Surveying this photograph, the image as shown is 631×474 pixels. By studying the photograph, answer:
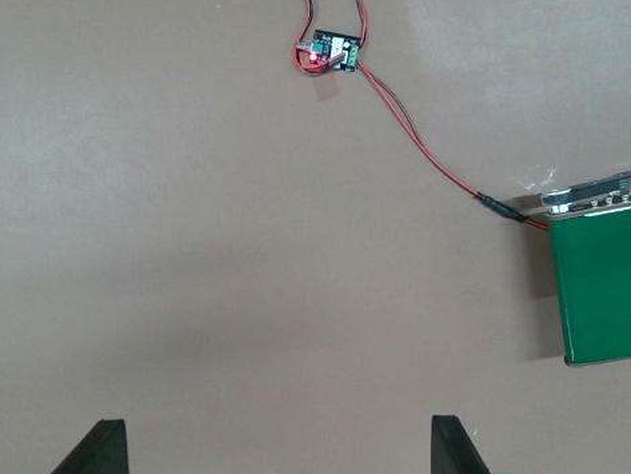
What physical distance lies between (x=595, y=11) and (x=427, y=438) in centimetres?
50.4

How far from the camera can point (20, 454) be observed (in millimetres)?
664

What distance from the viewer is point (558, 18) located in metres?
0.52

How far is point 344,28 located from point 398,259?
25.5 cm

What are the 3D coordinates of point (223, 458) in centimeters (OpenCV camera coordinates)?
(-11.5, 27.6, 64.3)

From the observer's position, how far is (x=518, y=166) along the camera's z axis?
55.4 centimetres

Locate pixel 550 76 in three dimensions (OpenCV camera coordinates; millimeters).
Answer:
(245, -167, 535)

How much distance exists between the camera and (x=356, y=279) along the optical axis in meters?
0.59

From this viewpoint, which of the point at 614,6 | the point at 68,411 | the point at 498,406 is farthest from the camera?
the point at 68,411

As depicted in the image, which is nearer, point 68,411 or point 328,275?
point 328,275

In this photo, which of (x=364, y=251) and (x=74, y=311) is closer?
(x=364, y=251)

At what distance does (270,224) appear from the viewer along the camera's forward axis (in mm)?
585

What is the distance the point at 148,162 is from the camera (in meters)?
0.58

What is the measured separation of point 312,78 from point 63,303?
1.308 ft

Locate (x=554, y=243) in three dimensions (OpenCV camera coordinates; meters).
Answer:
(0.234, 0.006, 0.504)

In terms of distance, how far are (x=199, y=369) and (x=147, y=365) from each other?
0.212ft

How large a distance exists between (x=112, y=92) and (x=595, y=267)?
1.764 ft

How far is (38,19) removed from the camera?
564 millimetres

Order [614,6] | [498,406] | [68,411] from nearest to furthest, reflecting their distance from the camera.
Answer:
[614,6]
[498,406]
[68,411]

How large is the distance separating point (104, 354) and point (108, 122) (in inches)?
10.96

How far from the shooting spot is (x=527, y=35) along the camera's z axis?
53.0 cm

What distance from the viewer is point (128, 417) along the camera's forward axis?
2.107ft
